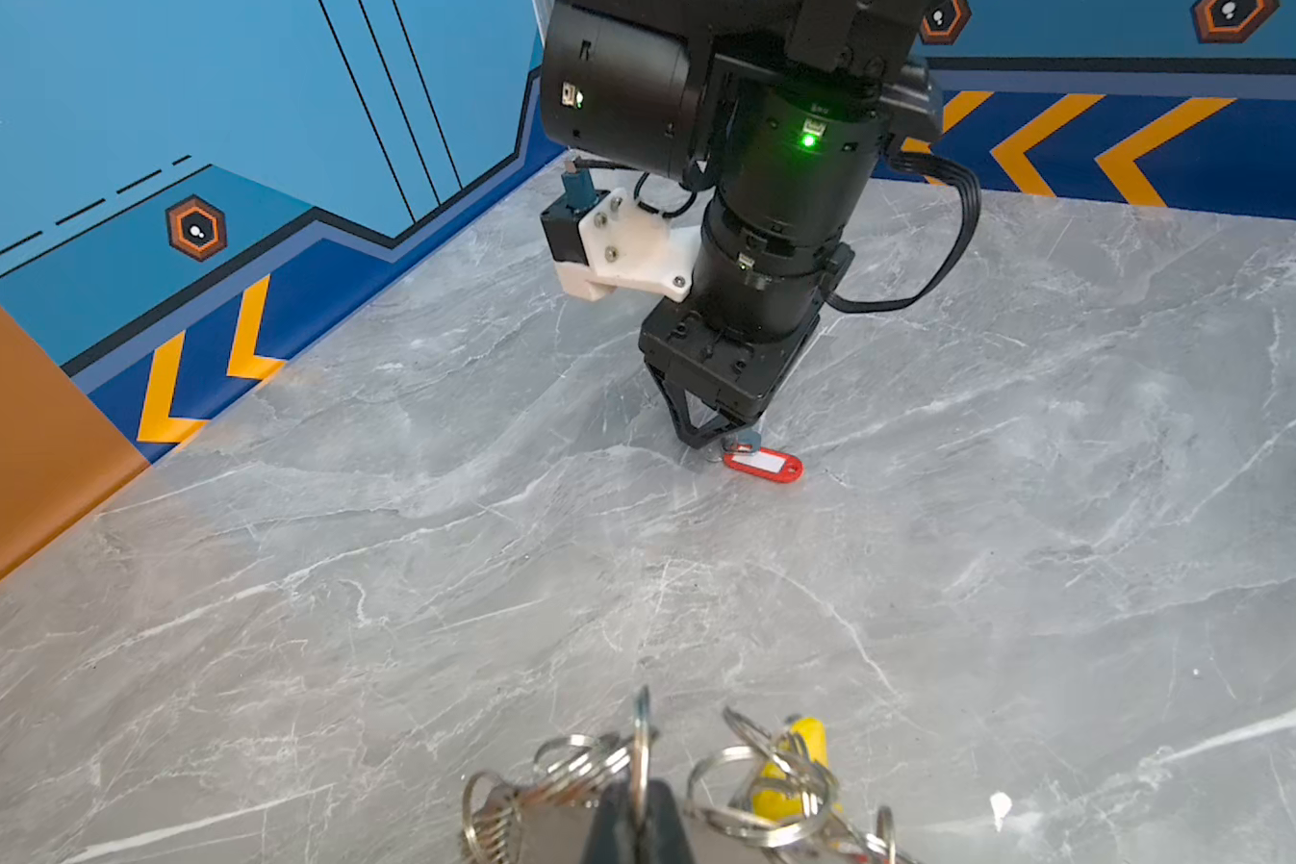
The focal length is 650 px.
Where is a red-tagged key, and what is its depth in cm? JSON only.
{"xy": [760, 463], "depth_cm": 38.8}
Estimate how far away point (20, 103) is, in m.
0.423
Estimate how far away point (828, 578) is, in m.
0.332
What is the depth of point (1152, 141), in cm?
52.3
